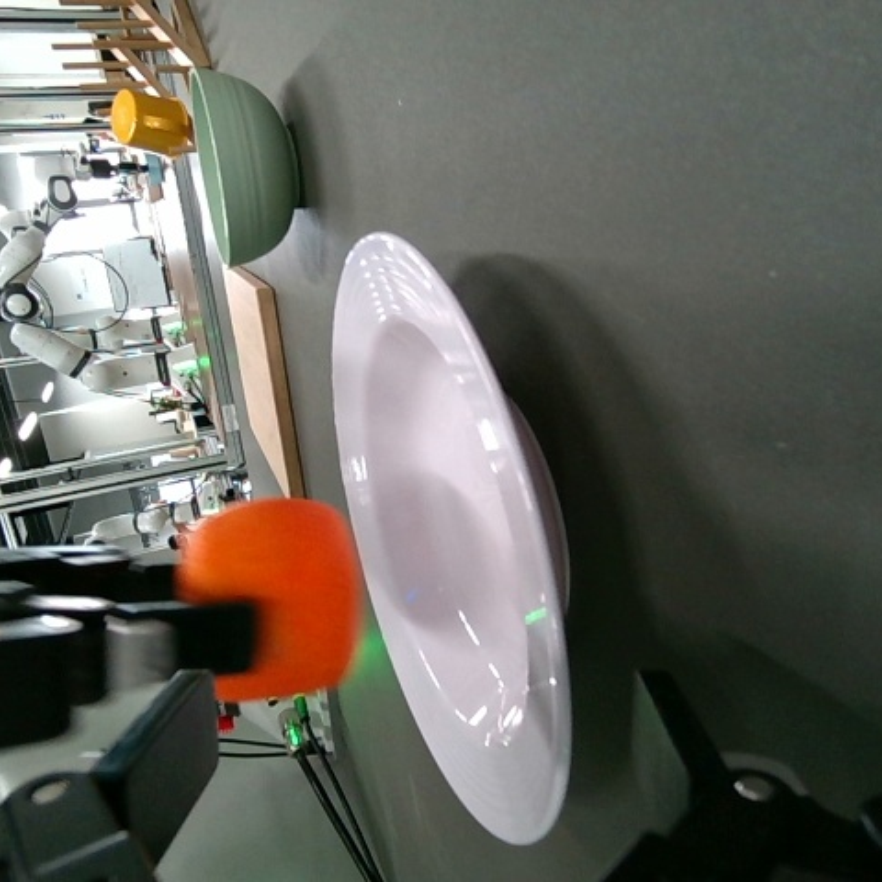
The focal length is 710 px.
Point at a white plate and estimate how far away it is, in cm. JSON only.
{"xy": [441, 487], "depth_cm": 30.7}
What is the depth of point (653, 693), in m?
0.135
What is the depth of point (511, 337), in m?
0.239
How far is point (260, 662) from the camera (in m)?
0.261
